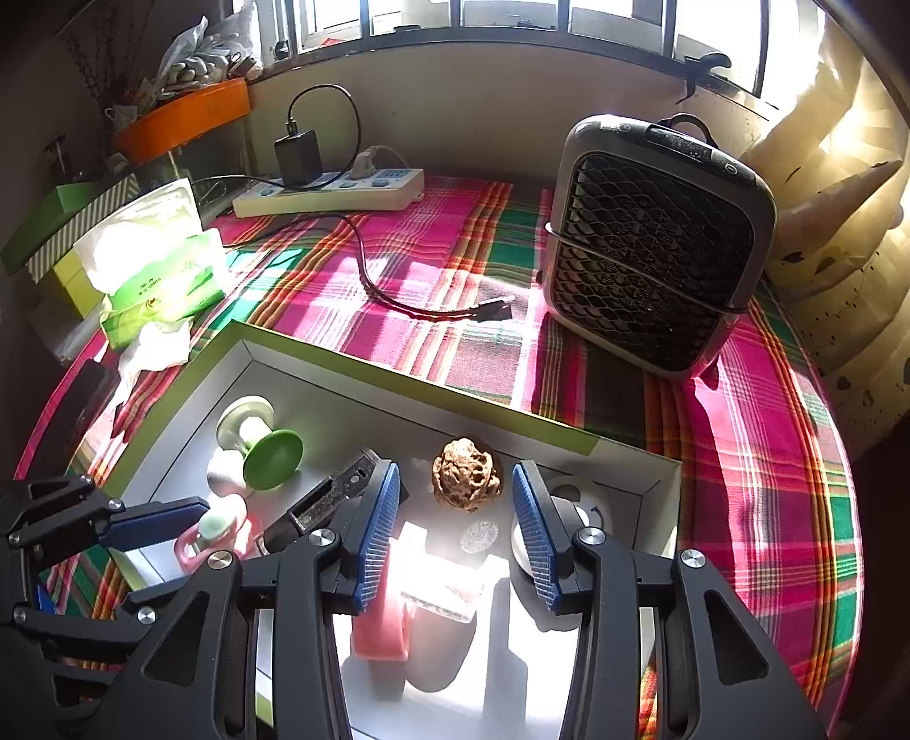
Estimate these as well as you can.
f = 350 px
Give your best guess for how wide the walnut is. Reply in plain English.
Answer:
My estimate is 25 mm.
Which one's further back, the walnut or the pink-green plaid cloth? Reply in plain English.
Answer:
The farther one is the pink-green plaid cloth.
